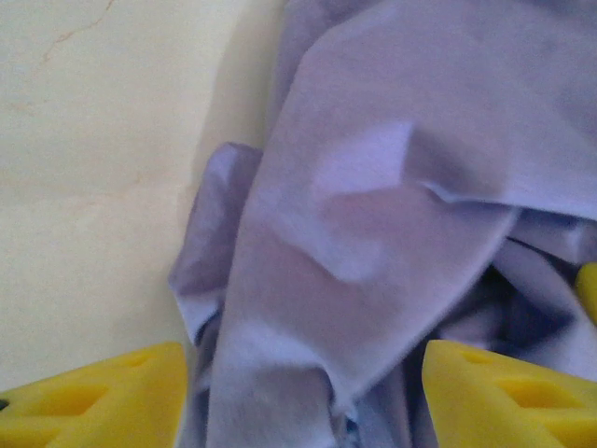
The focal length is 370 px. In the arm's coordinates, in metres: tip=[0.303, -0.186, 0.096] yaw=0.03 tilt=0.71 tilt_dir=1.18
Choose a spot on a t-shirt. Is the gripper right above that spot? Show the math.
T-shirt: at (392, 205)
Where the gripper would land: (281, 348)
Offset right in the image ≈ 0.035 m
Offset up in the image ≈ 0.046 m
Image right, in the arm's axes = (cos(yaw), sin(yaw)) = (cos(0.03), sin(0.03)) = (1.000, 0.030)
Image up, in the arm's axes = (-sin(yaw), cos(yaw)) = (-0.030, 1.000)
Move = offset right * image right + offset up * image up = 0.035 * (1.000, 0.030) + 0.046 * (-0.030, 1.000) = (0.034, 0.047) m
New position = tip + move = (0.303, -0.186) + (0.034, 0.047) = (0.337, -0.139) m
Distance to move = sqrt(0.034^2 + 0.047^2) = 0.058 m
Lined up (within 0.02 m)? 0.058 >= 0.02, so no
